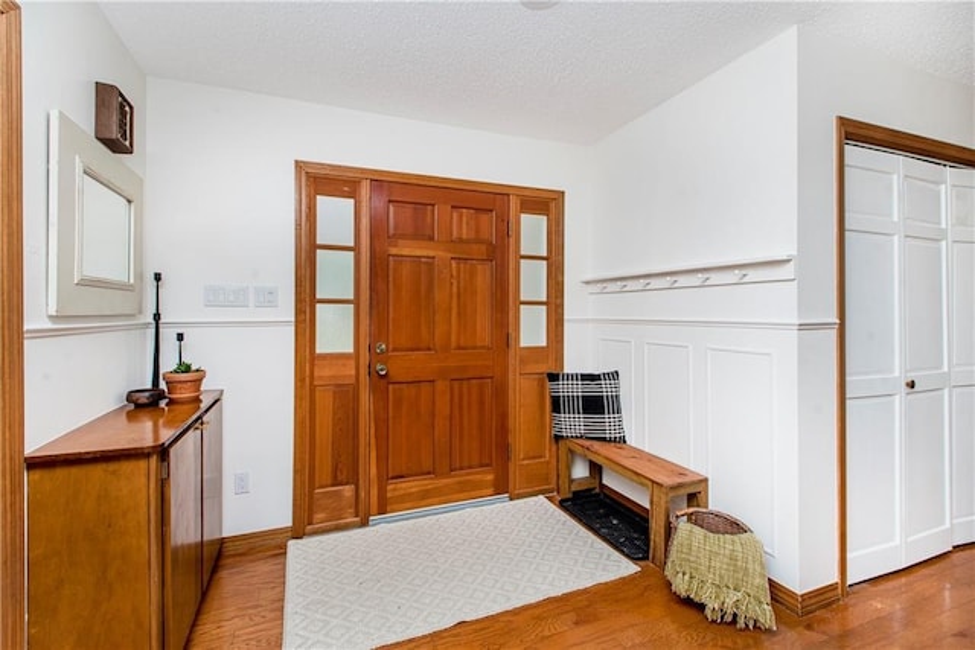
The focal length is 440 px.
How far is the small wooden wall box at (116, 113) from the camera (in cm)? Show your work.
Opposite edges: (113, 85), (113, 153)
Real size ~ 26.3 cm
Size in pixels = 153 - 85 = 68 px
Distance = focal length * real size / size in pixels = 440 * 26.3 / 68 = 170.2 cm
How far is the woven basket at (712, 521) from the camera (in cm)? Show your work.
Opposite edges: (673, 516), (752, 531)
Real size ~ 37.4 cm
Size in pixels = sqrt((752 - 673)**2 + (531 - 516)**2) = 80 px
Distance = focal length * real size / size in pixels = 440 * 37.4 / 80 = 205.7 cm
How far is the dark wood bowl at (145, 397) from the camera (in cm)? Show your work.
Opposite edges: (125, 399), (166, 396)
Real size ~ 16.9 cm
Size in pixels = sqrt((166 - 125)**2 + (399 - 396)**2) = 41 px
Distance = focal length * real size / size in pixels = 440 * 16.9 / 41 = 181.4 cm
